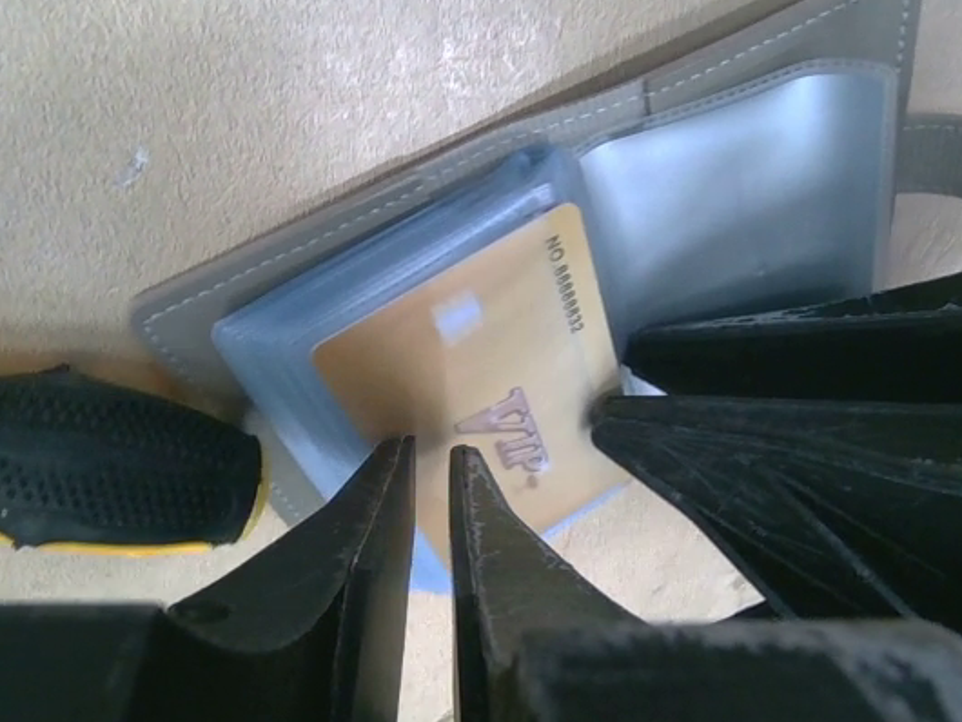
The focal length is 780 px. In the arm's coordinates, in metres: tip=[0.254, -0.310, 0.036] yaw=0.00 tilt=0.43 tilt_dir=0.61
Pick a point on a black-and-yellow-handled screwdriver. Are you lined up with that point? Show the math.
Black-and-yellow-handled screwdriver: at (57, 459)
Spot straight below the gripper: (392, 376)
Offset right in the image ≈ -0.060 m
Offset up in the image ≈ 0.019 m (measured parallel to the ground, though from here the point appears below the landing spot)
Image right, in the arm's axes = (cos(yaw), sin(yaw)) = (cos(0.00), sin(0.00)) = (1.000, 0.000)
Image up, in the arm's axes = (-sin(yaw), cos(yaw)) = (0.000, 1.000)
Move = offset right · image right + offset up · image up = -0.060 · (1.000, 0.000) + 0.019 · (0.000, 1.000) = (-0.060, 0.019) m
Target = tip + move = (0.254, -0.310) + (-0.060, 0.019) = (0.194, -0.291) m
Distance to move = √((-0.060)² + 0.019²) = 0.063 m
Lined up (within 0.02 m)? 0.063 ≥ 0.02, so no
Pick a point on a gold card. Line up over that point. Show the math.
Gold card: at (474, 367)
Spot straight below the gripper: (392, 376)
Offset right in the image ≈ 0.011 m
Offset up in the image ≈ 0.014 m
Image right, in the arm's axes = (cos(yaw), sin(yaw)) = (cos(0.00), sin(0.00)) = (1.000, 0.000)
Image up, in the arm's axes = (-sin(yaw), cos(yaw)) = (0.000, 1.000)
Move = offset right · image right + offset up · image up = 0.011 · (1.000, 0.000) + 0.014 · (0.000, 1.000) = (0.011, 0.014) m
Target = tip + move = (0.254, -0.310) + (0.011, 0.014) = (0.265, -0.296) m
Distance to move = √(0.011² + 0.014²) = 0.018 m
Lined up before the move (within 0.02 m)? 0.018 < 0.02, so yes
